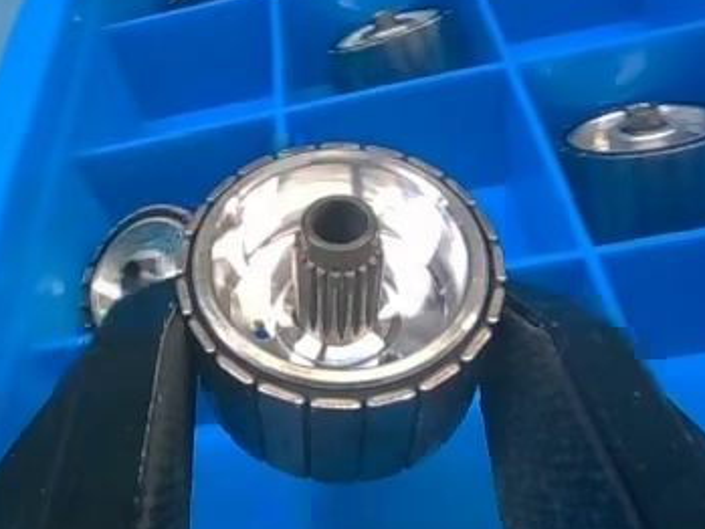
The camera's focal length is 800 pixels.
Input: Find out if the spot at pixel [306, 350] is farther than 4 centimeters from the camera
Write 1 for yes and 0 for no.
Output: 1
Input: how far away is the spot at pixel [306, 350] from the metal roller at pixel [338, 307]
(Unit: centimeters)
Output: approx 0.6 centimeters
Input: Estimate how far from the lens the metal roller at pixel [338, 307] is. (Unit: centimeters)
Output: That's 8.9 centimeters.
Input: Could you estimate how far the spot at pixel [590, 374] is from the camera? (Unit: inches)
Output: About 3.0 inches.
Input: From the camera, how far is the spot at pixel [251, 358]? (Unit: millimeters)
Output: Maybe 88 millimeters.
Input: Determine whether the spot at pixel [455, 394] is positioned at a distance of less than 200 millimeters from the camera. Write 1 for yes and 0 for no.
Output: 1
